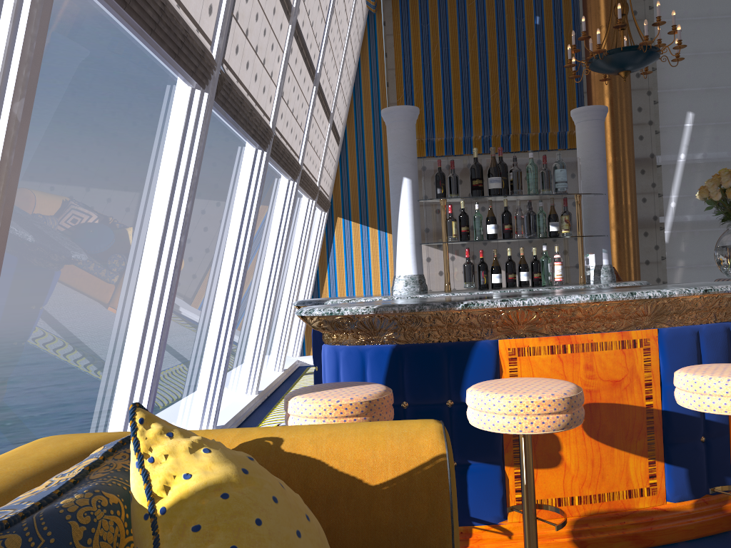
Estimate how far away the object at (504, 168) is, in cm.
384.9
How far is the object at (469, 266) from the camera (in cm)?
381.0
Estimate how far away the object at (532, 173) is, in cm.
384.0
